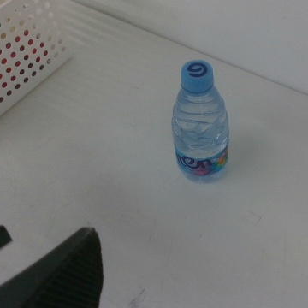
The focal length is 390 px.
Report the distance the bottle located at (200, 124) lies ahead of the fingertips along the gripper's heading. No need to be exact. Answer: Roughly 11 inches.
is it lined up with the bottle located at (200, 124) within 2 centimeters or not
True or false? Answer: False.
